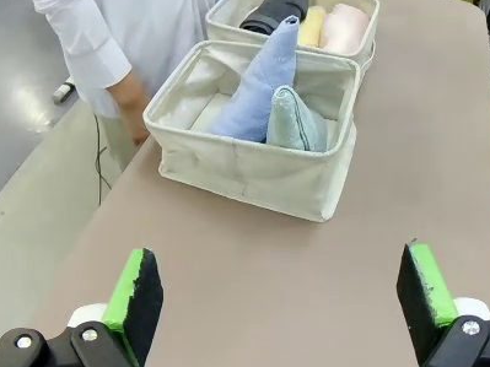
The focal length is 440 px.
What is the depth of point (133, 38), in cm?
77.2
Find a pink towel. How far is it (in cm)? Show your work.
Location: (345, 25)
Edge pixels: (323, 23), (364, 37)
Size in the image = √((364 - 323)² + (37 - 23)²) = 43 px
Actual size ≈ 8.3 cm
Depth = focal length × actual size / size in the image = 440 × 8.3 / 43 = 84.9 cm
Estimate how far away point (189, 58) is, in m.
0.72
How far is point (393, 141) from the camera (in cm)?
74.4
